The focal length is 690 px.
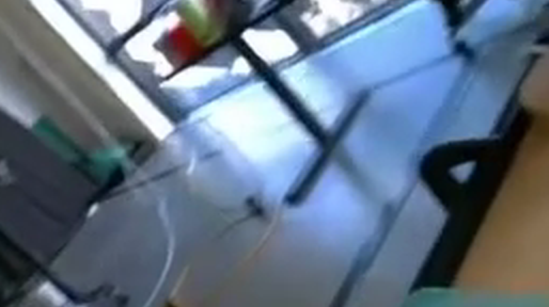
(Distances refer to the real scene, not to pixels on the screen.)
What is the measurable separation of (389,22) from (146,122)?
6.493 feet

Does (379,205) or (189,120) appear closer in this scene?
(379,205)

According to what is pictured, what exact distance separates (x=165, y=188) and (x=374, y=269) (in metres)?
2.474

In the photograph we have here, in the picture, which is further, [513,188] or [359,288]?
[359,288]

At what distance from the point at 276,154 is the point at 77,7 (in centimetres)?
222.9

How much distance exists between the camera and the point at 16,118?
4.639 metres

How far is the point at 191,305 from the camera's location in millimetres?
2914

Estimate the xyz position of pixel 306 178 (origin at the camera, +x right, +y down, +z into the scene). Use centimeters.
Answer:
(12.8, 11.4, 317.4)

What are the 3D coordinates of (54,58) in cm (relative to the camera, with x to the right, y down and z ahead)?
(-160.0, -69.8, 491.7)

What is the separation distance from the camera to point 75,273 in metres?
4.366

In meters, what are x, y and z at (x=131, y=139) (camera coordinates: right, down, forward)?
(-1.108, -0.109, 5.268)

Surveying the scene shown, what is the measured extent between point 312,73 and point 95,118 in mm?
1793

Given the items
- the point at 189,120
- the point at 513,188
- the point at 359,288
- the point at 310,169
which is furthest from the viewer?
the point at 189,120

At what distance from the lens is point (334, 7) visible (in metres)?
4.290

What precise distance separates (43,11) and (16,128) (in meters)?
0.858

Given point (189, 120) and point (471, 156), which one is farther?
point (189, 120)

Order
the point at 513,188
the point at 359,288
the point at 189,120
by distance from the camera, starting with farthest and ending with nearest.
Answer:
the point at 189,120
the point at 359,288
the point at 513,188

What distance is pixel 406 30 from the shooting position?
3810 mm

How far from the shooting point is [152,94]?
17.098 ft

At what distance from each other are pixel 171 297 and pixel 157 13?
2.349m

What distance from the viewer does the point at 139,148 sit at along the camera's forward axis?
17.533 ft

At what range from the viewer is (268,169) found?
3566mm

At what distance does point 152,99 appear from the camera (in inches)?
205.75
